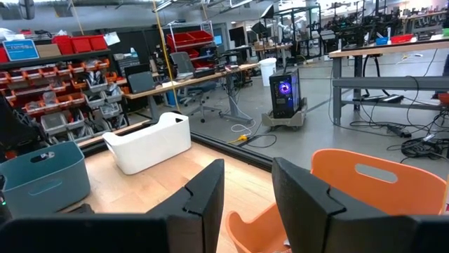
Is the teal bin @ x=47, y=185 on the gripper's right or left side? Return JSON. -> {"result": "left"}
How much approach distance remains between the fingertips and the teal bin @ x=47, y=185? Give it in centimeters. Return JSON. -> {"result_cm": 24.3}
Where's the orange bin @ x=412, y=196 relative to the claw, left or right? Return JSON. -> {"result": "right"}
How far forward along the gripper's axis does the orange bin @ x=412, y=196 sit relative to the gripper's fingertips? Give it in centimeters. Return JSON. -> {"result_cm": 11.3}
